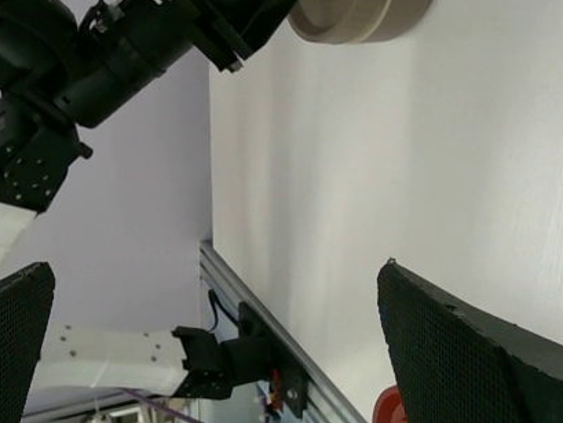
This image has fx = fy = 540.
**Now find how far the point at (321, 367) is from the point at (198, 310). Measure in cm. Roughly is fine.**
Somewhere around 46 cm.

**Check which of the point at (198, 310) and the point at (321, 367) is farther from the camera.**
The point at (198, 310) is further.

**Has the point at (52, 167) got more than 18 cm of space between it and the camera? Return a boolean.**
True

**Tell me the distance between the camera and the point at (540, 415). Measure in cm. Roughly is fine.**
Around 8 cm.

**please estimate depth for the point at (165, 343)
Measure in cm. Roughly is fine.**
66 cm or so.

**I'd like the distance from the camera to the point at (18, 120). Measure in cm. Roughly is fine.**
Approximately 36 cm.

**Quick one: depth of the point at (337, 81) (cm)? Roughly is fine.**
The point at (337, 81) sits about 51 cm away.

